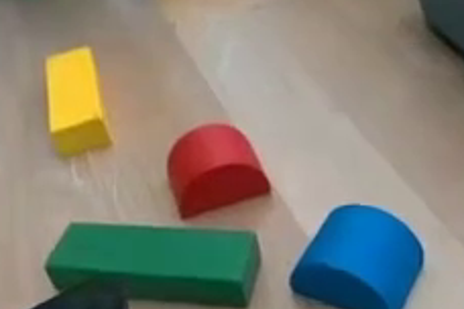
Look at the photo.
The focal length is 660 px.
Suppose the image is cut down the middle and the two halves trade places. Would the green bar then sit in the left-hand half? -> No
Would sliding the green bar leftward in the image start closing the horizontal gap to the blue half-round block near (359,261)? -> No
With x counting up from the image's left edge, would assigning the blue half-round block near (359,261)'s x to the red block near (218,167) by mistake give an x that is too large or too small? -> Too large
